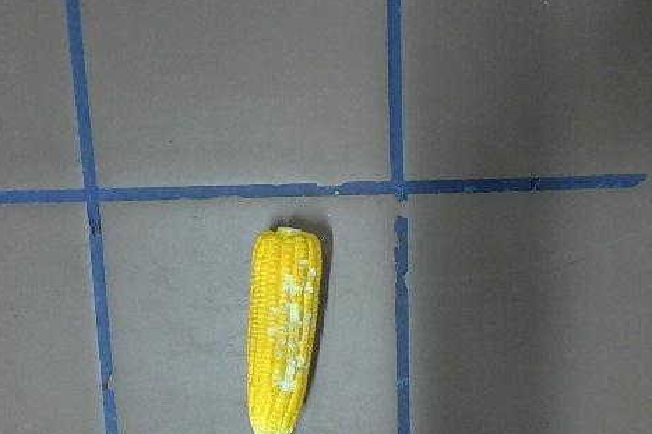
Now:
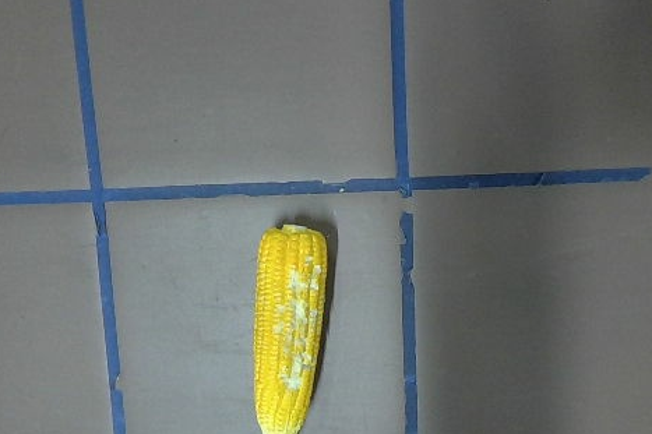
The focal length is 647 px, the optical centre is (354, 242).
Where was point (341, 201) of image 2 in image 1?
[336, 204]
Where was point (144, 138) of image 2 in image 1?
[139, 139]
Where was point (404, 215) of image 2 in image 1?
[398, 219]
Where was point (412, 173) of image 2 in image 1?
[407, 177]
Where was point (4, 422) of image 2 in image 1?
out of view
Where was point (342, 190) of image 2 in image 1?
[337, 193]
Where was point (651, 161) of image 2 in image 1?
[646, 168]
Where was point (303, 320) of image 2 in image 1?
[297, 323]
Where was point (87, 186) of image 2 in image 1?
[81, 185]
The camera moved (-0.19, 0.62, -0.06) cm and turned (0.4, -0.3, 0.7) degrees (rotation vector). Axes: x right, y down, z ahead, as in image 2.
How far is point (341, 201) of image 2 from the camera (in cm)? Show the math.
In image 1: (336, 204)
Lens distortion: small
With the camera's turn undone = (336, 204) rotated by (-0.4, 0.3, -0.7) degrees = (339, 209)
Disparity in y = 209 - 201 = 8 px, too small to triangulate
Depth ≈ 49.2 cm
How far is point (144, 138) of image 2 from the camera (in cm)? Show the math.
In image 1: (139, 139)
Lens distortion: small
With the camera's turn undone = (139, 139) rotated by (-0.4, 0.3, -0.7) degrees = (142, 146)
Disparity in y = 146 - 138 = 8 px, too small to triangulate
Depth ≈ 49.1 cm
